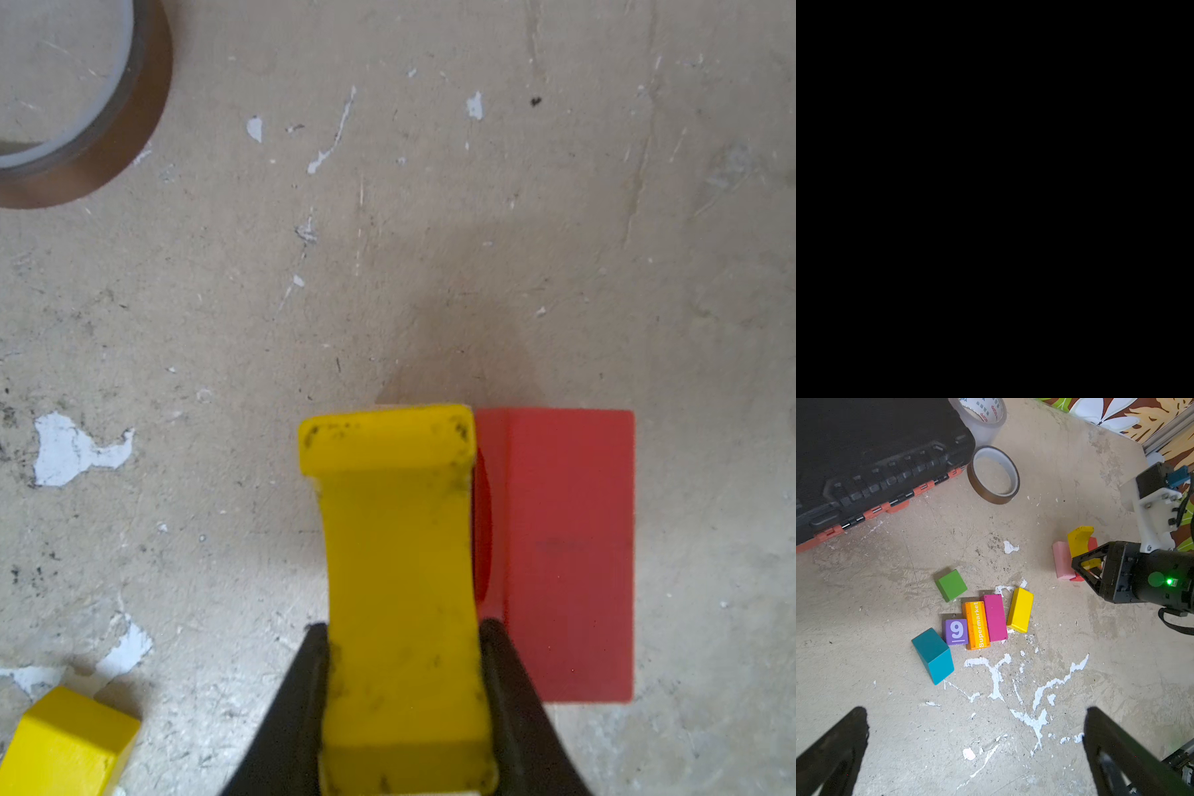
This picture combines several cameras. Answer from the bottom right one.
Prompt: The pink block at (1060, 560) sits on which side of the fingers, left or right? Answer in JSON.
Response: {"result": "right"}

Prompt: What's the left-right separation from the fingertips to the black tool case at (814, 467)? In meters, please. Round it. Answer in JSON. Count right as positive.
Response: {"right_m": -0.15}

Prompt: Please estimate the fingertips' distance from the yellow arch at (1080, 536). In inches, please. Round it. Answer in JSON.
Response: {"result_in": 14}

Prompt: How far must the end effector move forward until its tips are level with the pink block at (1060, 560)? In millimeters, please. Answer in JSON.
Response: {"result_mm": 308}

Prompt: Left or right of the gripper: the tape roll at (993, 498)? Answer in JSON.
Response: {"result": "right"}

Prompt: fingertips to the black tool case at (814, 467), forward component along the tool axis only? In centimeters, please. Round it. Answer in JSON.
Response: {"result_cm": 18}

